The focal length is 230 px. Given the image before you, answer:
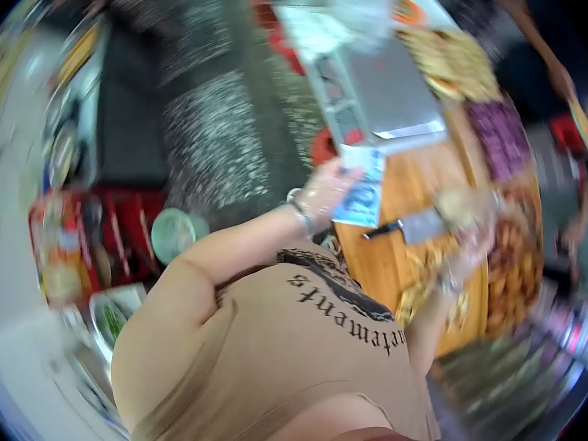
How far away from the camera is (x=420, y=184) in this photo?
22.74 inches

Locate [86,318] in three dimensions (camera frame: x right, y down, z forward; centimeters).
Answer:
(-93.2, 44.3, 61.7)

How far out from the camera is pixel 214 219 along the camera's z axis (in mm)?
1477

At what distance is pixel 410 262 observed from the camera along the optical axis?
0.620 metres

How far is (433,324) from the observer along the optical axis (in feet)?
1.101

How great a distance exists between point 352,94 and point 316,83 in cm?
12.6

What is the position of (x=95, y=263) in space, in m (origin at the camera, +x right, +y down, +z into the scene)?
(-0.947, 0.203, 0.754)

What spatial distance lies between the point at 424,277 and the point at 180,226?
1.219 meters

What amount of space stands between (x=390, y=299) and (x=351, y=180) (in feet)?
1.589

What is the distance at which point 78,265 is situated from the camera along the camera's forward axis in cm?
68.0

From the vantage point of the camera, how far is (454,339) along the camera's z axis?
1.899 ft

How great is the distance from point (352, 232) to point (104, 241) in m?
1.211

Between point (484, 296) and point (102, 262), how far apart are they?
1637mm

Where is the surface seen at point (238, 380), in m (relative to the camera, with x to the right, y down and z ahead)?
(-0.038, 0.114, 0.128)

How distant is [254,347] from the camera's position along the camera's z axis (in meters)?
0.155

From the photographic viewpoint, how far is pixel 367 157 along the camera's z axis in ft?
1.056

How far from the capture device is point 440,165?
0.566 meters

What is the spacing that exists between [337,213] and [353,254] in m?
0.327
